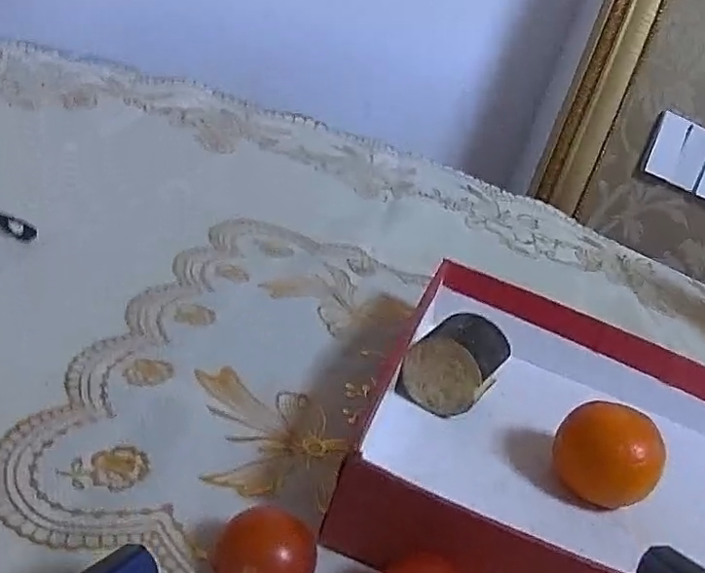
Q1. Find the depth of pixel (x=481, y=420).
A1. 29.3 centimeters

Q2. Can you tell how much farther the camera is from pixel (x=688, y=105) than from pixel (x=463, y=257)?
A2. 40.0 centimeters

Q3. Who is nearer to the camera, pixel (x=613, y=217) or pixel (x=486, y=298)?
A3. Pixel (x=486, y=298)

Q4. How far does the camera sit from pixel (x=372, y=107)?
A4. 97.1 centimeters

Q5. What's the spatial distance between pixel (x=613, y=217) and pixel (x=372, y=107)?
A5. 35.9 centimeters

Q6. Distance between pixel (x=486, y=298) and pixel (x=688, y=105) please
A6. 69.3 centimeters

